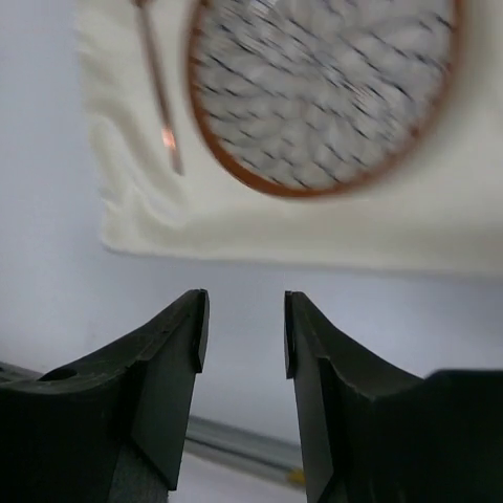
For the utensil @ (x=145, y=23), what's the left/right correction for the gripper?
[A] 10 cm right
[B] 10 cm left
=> [B] 10 cm left
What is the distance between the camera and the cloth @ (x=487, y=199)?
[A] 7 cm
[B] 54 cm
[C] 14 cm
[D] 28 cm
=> [D] 28 cm
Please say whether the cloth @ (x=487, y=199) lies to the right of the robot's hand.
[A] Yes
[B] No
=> [A] Yes
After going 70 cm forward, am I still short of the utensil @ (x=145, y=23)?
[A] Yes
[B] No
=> [B] No
